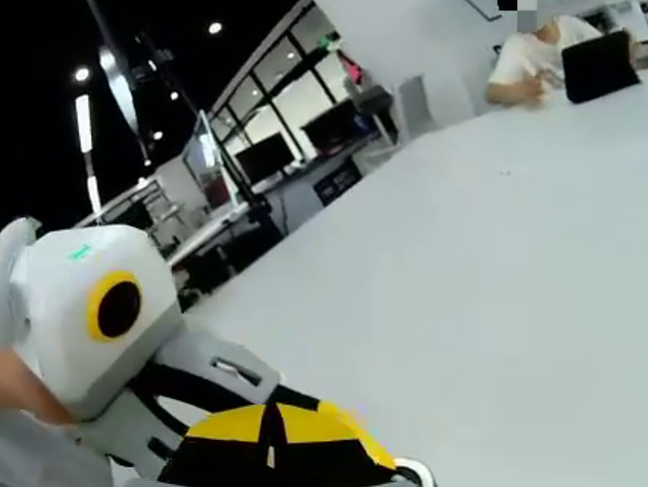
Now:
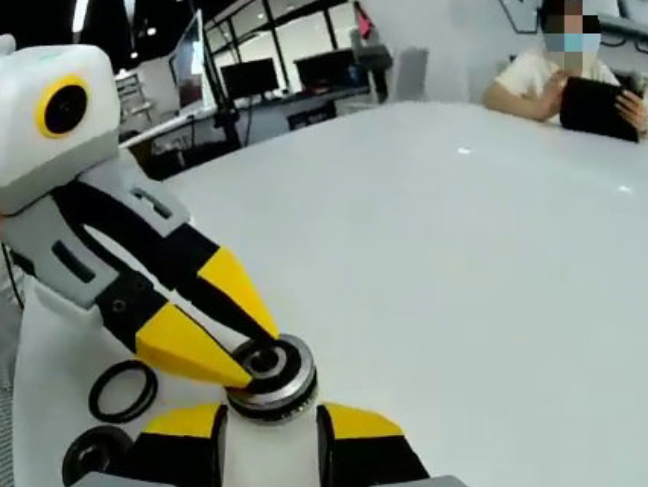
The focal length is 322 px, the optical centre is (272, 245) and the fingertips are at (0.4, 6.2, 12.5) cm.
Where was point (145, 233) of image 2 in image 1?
[234, 401]
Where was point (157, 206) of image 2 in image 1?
[242, 371]
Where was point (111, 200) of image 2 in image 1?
[192, 376]
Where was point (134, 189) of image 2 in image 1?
[213, 359]
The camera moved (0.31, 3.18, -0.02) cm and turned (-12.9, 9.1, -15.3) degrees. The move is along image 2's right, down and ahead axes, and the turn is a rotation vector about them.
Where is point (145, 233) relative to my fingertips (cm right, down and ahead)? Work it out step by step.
Same point in image 1: (234, 401)
Lens distortion: too large to triangulate
Depth ≈ 14.7 cm
Right of the camera ≈ -6.1 cm
Down from the camera ≈ -0.6 cm
Offset = (right, down, depth) − fingertips = (-6.1, -0.6, 14.7) − (0.4, 6.2, 12.5) = (-6.5, -6.8, 2.2) cm
If I closed now, would that point be between the fingertips? no
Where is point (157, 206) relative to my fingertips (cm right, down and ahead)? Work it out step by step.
Same point in image 1: (242, 371)
Lens distortion: too large to triangulate
Depth ≈ 15.3 cm
Right of the camera ≈ -5.7 cm
Down from the camera ≈ -2.0 cm
Offset = (right, down, depth) − fingertips = (-5.7, -2.0, 15.3) − (0.4, 6.2, 12.5) = (-6.1, -8.2, 2.8) cm
If I closed now, would that point be between the fingertips? no
